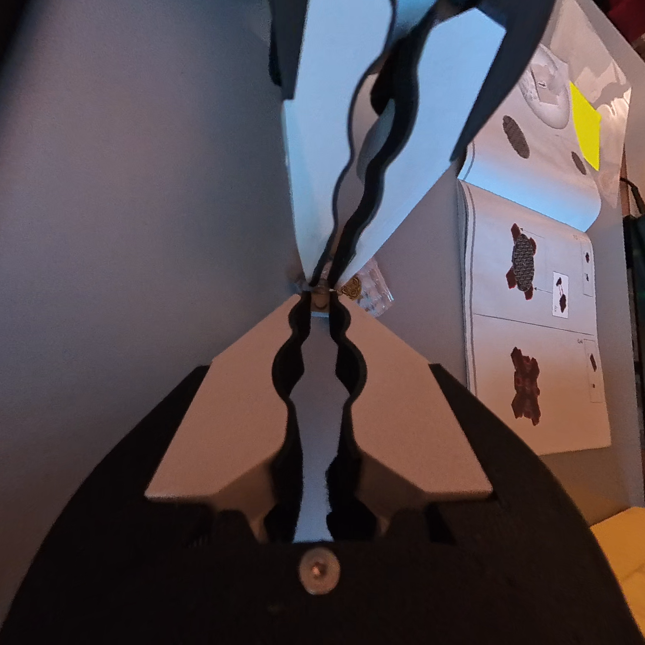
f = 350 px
Camera-to-spot at pixel (214, 170) range (m)? Format: JSON
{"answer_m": 0.169}
Of the two, the spot at pixel (137, 403) and the spot at pixel (623, 98), which is closest to the camera? Format: JSON
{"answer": "spot at pixel (137, 403)"}
How far does the camera sit from the spot at pixel (32, 443) (m)? Format: JSON
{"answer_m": 0.121}
How far off is the spot at pixel (218, 302) from whoever took this picture (m)? Format: JSON
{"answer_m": 0.160}
The spot at pixel (623, 98) from the spot at pixel (259, 257), distance (m)? Format: JSON
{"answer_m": 0.545}
Find the depth of the spot at pixel (453, 171). Use m. Format: JSON
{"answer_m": 0.256}
